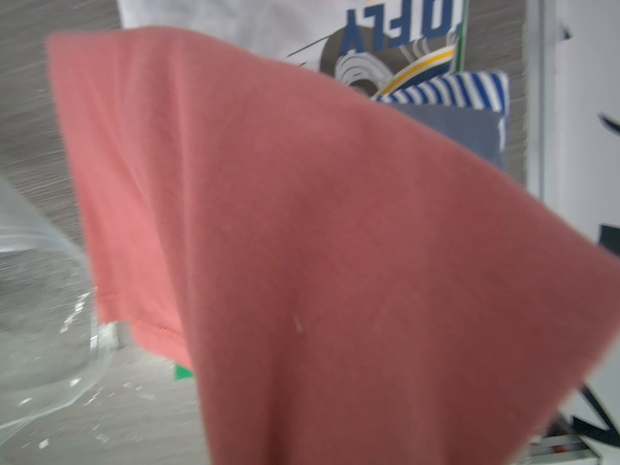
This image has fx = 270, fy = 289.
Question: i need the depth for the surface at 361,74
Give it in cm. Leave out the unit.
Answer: 20.6

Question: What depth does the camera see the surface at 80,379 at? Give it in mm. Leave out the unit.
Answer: 304

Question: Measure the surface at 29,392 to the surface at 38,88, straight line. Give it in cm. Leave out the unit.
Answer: 33.2

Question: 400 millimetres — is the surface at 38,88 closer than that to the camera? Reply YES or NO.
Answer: YES.

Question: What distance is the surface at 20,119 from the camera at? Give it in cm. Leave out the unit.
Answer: 24.0

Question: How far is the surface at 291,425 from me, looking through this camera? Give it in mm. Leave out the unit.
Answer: 69

